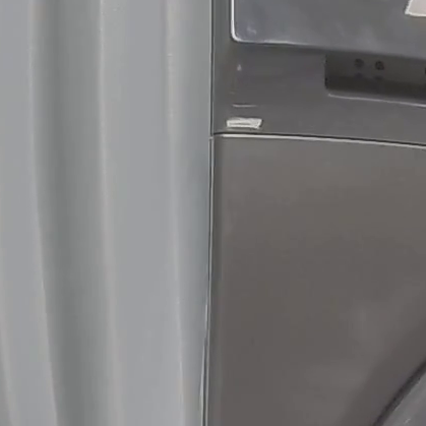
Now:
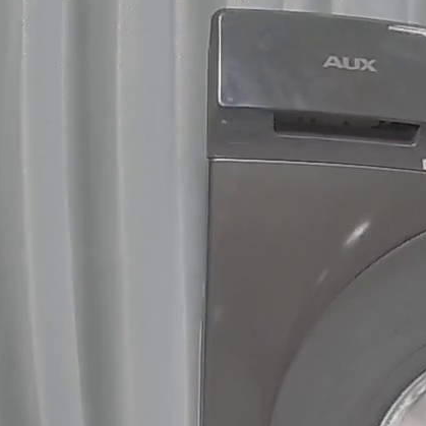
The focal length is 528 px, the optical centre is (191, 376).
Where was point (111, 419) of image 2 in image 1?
out of view
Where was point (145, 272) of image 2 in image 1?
[135, 291]
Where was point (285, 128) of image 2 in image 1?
[343, 86]
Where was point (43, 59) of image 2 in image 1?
[10, 33]
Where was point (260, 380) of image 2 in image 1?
out of view
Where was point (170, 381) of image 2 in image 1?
[166, 421]
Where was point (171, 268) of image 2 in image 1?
[166, 286]
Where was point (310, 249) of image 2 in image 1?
[382, 286]
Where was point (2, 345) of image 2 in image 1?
out of view
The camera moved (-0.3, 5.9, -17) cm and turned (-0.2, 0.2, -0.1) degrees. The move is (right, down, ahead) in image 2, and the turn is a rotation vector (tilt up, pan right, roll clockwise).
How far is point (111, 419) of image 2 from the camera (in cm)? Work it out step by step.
Same point in image 1: out of view, so can't triangulate
Estimated depth ≈ 107.6 cm
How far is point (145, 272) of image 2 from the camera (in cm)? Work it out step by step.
Same point in image 1: (135, 291)
Lens distortion: small
With the camera's turn undone = (135, 291) rotated by (0.2, -0.2, 0.1) degrees = (133, 289)
Parallax in y = 289 - 272 = 17 px
Pixels from centre = 289 - 376 = -87 px
Depth = (focal length * move down - pixels from centre * move ahead) / parallax = (528 * 5.9 - (-87) * (-17)) / 17 = (3115.2 - 1479) / 17 = 1636.2 / 17 = 96.2 cm
